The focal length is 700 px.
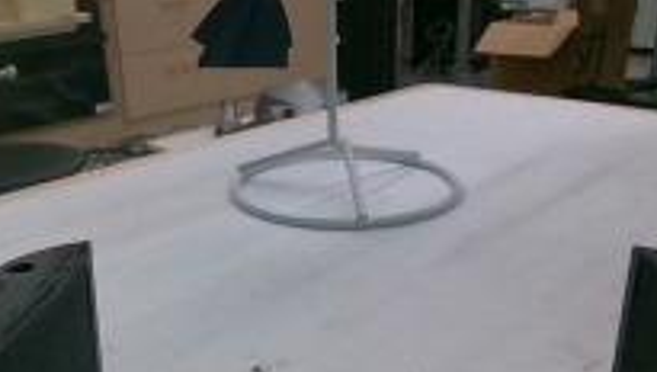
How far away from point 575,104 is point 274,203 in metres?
0.358

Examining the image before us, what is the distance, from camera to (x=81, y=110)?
9.409ft

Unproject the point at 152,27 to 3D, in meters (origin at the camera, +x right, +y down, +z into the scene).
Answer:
(-0.739, -0.657, 2.938)

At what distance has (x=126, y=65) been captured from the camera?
9.534 ft

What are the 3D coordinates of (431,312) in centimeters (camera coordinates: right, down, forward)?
(4.1, 5.1, 27.8)

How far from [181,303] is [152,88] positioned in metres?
2.847

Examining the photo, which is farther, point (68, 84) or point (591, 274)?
point (68, 84)

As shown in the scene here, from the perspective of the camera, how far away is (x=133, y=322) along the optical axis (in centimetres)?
27.0

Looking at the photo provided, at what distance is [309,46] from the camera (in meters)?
3.417

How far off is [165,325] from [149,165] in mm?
227

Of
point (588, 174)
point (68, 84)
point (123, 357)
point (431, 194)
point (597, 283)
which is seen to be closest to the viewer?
point (123, 357)

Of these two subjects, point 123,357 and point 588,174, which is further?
point 588,174

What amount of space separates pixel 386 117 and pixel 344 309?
1.109ft

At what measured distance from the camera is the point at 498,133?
55.1 cm

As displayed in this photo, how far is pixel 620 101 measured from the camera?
2.144m

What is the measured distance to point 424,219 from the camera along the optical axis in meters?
0.375

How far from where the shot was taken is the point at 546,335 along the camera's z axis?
262 mm

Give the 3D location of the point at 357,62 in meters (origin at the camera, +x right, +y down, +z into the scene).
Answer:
(0.063, -0.277, 1.627)

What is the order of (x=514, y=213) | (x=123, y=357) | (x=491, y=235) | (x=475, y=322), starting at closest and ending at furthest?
(x=123, y=357), (x=475, y=322), (x=491, y=235), (x=514, y=213)

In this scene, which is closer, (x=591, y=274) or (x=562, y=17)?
(x=591, y=274)

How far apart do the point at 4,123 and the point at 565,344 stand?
2741mm

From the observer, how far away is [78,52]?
2810 mm

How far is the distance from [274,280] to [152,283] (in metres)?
0.054
